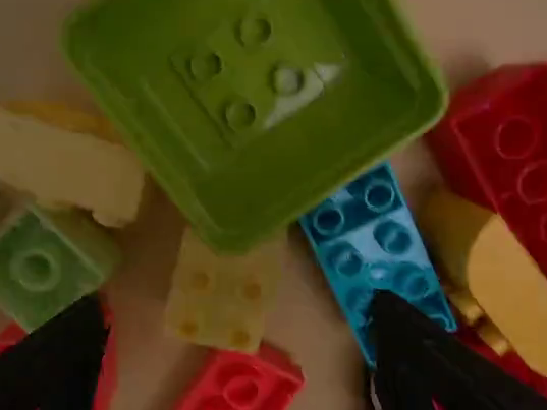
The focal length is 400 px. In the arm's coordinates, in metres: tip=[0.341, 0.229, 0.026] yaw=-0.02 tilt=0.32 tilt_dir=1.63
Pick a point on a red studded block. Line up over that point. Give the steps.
Red studded block: pixel (244, 379)
Spot straight below the gripper: (241, 263)
Gap right in the picture ≈ 0.001 m
Gap up in the picture ≈ -0.048 m
Picture right, in the arm's axes = (cos(yaw), sin(yaw)) = (cos(-0.02), sin(-0.02)) = (1.000, -0.020)
Picture up, in the arm's axes = (-sin(yaw), cos(yaw)) = (0.020, 1.000)
Move = gap right × picture right + gap up × picture up = 0.001 × (1.000, -0.020) + (-0.048) × (0.020, 1.000) = (0.000, -0.048) m
Target = tip + move = (0.341, 0.229) + (0.000, -0.048) = (0.341, 0.181) m
Distance to move = √(0.000² + (-0.048)²) = 0.048 m
Already lined up (within 0.02 m)? 0.048 ≥ 0.02, so no
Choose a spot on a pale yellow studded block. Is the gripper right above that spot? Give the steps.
Pale yellow studded block: pixel (227, 292)
Spot straight below the gripper: (241, 263)
Gap right in the picture ≈ -0.004 m
Gap up in the picture ≈ -0.010 m
Picture right, in the arm's axes = (cos(yaw), sin(yaw)) = (cos(-0.02), sin(-0.02)) = (1.000, -0.020)
Picture up, in the arm's axes = (-sin(yaw), cos(yaw)) = (0.020, 1.000)
Move = gap right × picture right + gap up × picture up = -0.004 × (1.000, -0.020) + (-0.010) × (0.020, 1.000) = (-0.004, -0.010) m
Target = tip + move = (0.341, 0.229) + (-0.004, -0.010) = (0.337, 0.219) m
Distance to move = √((-0.004)² + (-0.010)²) = 0.011 m
Lined up (within 0.02 m)? 0.011 < 0.02, so yes
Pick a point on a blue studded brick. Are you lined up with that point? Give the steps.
Blue studded brick: pixel (376, 247)
Spot straight below the gripper: (241, 263)
Gap right in the picture ≈ 0.043 m
Gap up in the picture ≈ 0.005 m
Picture right, in the arm's axes = (cos(yaw), sin(yaw)) = (cos(-0.02), sin(-0.02)) = (1.000, -0.020)
Picture up, in the arm's axes = (-sin(yaw), cos(yaw)) = (0.020, 1.000)
Move = gap right × picture right + gap up × picture up = 0.043 × (1.000, -0.020) + 0.005 × (0.020, 1.000) = (0.043, 0.004) m
Target = tip + move = (0.341, 0.229) + (0.043, 0.004) = (0.384, 0.233) m
Distance to move = √(0.043² + 0.004²) = 0.043 m
Lined up (within 0.02 m)? 0.043 ≥ 0.02, so no
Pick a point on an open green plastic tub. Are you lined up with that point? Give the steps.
Open green plastic tub: pixel (254, 84)
Spot straight below the gripper: (241, 263)
Gap right in the picture ≈ 0.004 m
Gap up in the picture ≈ 0.055 m
Picture right, in the arm's axes = (cos(yaw), sin(yaw)) = (cos(-0.02), sin(-0.02)) = (1.000, -0.020)
Picture up, in the arm's axes = (-sin(yaw), cos(yaw)) = (0.020, 1.000)
Move = gap right × picture right + gap up × picture up = 0.004 × (1.000, -0.020) + 0.055 × (0.020, 1.000) = (0.005, 0.055) m
Target = tip + move = (0.341, 0.229) + (0.005, 0.055) = (0.346, 0.284) m
Distance to move = √(0.005² + 0.055²) = 0.055 m
Lined up (within 0.02 m)? 0.055 ≥ 0.02, so no
